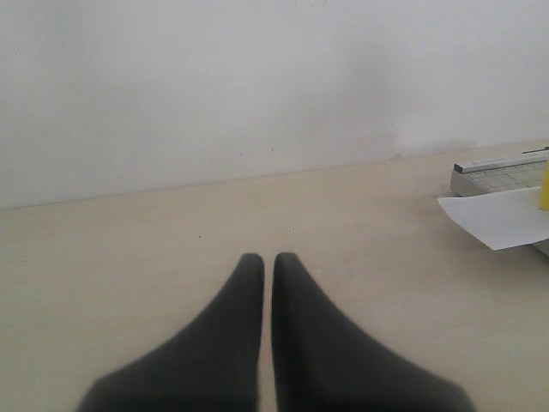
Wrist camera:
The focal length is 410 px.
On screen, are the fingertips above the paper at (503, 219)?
no
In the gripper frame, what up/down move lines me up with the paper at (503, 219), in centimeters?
down 13.1 centimeters
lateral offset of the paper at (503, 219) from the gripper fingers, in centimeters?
right 27.4 centimeters
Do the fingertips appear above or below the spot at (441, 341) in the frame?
above
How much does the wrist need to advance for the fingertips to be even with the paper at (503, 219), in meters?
around 0.327 meters
